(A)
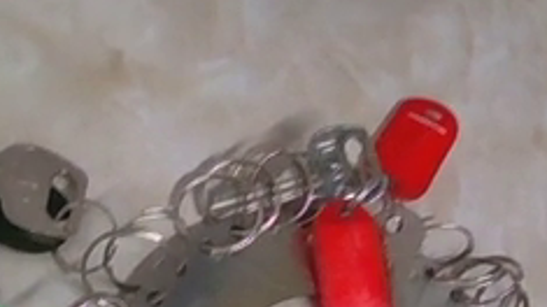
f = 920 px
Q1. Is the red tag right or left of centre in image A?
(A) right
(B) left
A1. (A) right

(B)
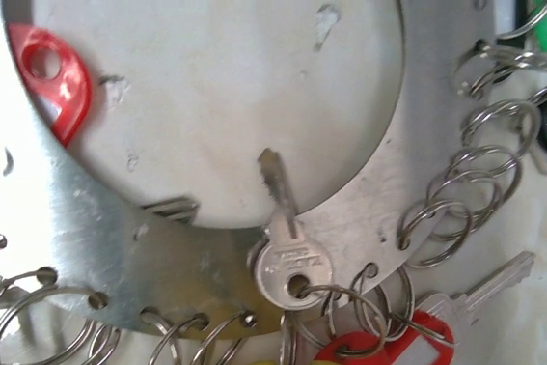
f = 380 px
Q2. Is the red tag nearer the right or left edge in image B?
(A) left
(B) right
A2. (B) right

